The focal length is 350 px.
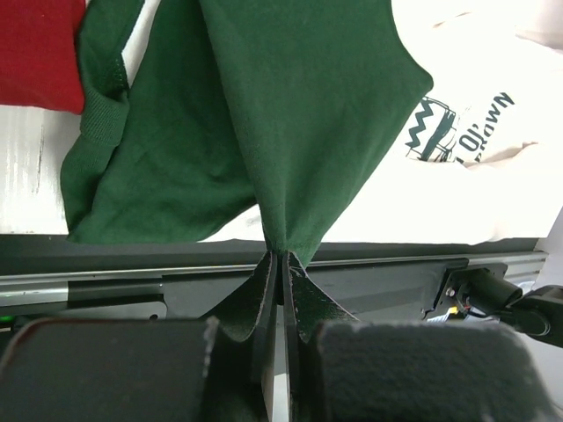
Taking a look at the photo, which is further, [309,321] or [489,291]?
[489,291]

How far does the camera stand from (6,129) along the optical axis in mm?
179

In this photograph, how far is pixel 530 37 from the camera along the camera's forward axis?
15.59 inches

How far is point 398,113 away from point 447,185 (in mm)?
145

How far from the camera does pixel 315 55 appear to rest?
0.26 metres

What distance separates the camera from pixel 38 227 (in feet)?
0.67

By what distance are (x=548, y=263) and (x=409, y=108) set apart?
25.66 inches

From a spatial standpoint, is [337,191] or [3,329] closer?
[3,329]

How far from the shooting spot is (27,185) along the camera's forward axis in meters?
0.19

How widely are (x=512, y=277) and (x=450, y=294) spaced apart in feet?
0.82

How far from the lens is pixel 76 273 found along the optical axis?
0.23m

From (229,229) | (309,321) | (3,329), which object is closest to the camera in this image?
(309,321)

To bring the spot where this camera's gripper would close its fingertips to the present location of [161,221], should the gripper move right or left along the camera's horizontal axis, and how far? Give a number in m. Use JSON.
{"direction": "left", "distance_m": 0.081}

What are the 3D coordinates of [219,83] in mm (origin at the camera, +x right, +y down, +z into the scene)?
(-42, -86, 224)

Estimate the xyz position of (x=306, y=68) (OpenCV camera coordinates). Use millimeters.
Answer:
(17, -110, 254)

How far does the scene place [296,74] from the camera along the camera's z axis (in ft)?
0.82

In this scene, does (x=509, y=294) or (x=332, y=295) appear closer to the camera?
(x=332, y=295)

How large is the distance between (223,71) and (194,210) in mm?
95

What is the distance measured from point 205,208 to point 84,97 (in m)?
0.11

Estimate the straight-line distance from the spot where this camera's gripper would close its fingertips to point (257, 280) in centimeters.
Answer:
4.4

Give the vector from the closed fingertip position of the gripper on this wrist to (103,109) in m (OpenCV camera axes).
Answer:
(-0.087, -0.070, 0.018)

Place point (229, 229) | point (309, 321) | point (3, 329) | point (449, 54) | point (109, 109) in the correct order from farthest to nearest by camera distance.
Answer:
point (449, 54) > point (229, 229) > point (3, 329) > point (109, 109) > point (309, 321)

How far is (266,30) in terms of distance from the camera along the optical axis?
8.99 inches

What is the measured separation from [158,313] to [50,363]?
258mm

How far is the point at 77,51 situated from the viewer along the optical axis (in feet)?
0.56

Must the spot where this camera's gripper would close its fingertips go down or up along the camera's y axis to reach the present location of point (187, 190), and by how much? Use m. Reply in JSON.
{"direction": "up", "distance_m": 0.035}

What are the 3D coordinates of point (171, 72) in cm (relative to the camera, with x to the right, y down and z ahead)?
(-6.7, -8.6, 20.5)
